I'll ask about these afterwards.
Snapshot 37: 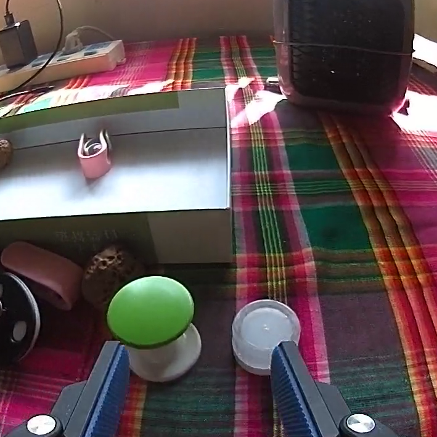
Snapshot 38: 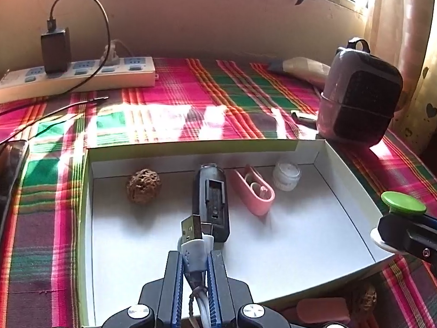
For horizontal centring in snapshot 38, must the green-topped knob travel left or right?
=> left
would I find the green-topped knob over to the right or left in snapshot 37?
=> left
